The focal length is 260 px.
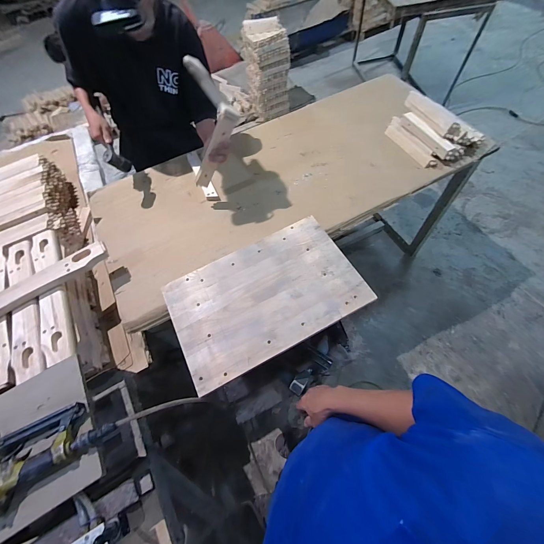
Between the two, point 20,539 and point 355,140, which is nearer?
point 20,539

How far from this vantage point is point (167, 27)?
0.81 m

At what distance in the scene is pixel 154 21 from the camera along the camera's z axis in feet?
2.59

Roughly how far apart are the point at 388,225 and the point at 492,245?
0.69 metres

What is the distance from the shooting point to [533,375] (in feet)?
4.38

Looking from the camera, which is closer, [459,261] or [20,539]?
[20,539]

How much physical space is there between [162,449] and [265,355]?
102.0cm

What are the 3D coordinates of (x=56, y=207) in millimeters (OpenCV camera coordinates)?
(-849, -254, 1037)

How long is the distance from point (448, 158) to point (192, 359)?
112.3cm

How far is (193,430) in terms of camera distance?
1.23 meters

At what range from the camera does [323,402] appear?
0.57 metres

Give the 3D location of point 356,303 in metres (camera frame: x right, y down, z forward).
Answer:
(0.243, 0.090, 0.758)

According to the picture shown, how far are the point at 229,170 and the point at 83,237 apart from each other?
660 mm

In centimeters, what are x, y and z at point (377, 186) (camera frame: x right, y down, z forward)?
(40.9, -33.1, 102.3)

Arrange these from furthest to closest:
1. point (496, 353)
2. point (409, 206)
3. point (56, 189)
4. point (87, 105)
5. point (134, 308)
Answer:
point (409, 206) > point (496, 353) > point (56, 189) > point (87, 105) > point (134, 308)

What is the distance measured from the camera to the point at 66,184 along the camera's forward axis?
1.23 metres

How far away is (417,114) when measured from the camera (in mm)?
1039

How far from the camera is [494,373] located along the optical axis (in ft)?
4.40

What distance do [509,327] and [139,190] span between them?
2.01 metres

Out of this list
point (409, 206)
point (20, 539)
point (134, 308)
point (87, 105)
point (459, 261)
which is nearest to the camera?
point (20, 539)

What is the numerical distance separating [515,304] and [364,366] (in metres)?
0.97

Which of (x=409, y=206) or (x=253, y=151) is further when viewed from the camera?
(x=409, y=206)

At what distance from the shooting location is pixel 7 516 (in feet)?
1.58
